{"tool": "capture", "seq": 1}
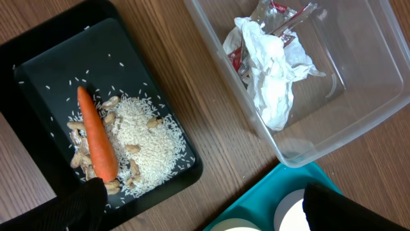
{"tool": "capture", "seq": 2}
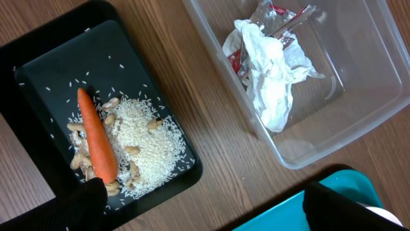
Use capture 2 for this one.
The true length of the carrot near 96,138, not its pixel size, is 5.4 inches.
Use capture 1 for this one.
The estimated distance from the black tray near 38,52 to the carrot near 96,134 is 5.6 inches.
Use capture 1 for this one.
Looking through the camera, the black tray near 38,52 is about 11.3 inches away.
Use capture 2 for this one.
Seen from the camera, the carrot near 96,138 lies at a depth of 11.1 inches.
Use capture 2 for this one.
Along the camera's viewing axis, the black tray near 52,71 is 11.5 inches out.
